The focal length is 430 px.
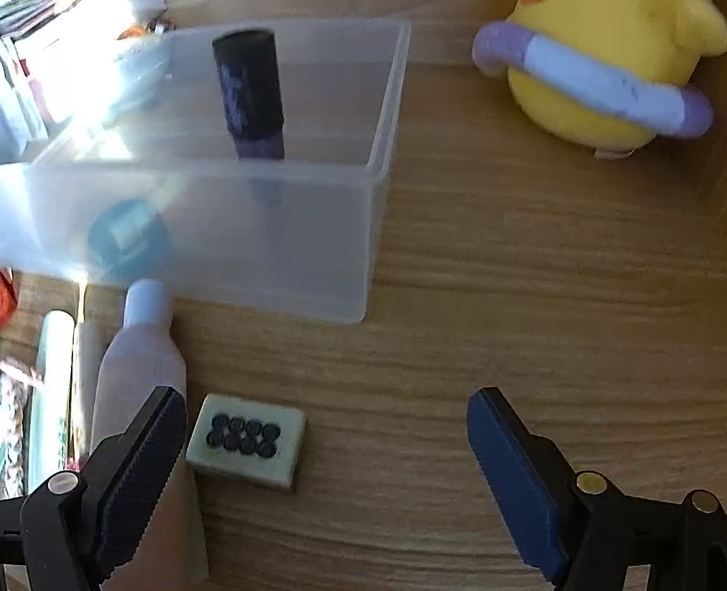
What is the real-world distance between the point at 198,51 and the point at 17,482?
257 millimetres

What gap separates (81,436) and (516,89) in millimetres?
292

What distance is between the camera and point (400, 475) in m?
0.13

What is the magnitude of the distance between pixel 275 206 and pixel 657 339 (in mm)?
167

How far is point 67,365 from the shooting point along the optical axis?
0.469ft

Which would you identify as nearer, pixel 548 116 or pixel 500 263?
pixel 500 263

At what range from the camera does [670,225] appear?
0.21 meters

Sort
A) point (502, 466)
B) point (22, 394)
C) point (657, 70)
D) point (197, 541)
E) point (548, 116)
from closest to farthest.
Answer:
point (502, 466) → point (197, 541) → point (22, 394) → point (657, 70) → point (548, 116)

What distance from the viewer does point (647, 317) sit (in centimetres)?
16.8

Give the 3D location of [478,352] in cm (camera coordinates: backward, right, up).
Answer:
(-16.1, 4.4, -2.2)

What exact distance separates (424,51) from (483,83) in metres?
0.06

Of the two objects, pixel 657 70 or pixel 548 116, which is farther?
pixel 548 116

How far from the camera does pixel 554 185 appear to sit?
0.746ft

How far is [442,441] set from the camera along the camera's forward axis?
5.48 inches

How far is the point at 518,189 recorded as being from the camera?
0.23m

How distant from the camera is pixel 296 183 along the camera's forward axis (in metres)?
0.12

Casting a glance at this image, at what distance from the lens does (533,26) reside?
0.20 meters

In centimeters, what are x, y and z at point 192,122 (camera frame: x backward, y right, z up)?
(-27.4, -12.0, 12.3)

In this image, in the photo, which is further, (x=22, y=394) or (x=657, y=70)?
(x=657, y=70)

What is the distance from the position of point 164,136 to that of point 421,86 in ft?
0.65

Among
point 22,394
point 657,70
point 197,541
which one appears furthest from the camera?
point 657,70

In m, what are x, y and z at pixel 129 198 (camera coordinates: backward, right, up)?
(-0.131, -0.079, 0.033)

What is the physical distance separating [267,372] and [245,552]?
6.7 cm
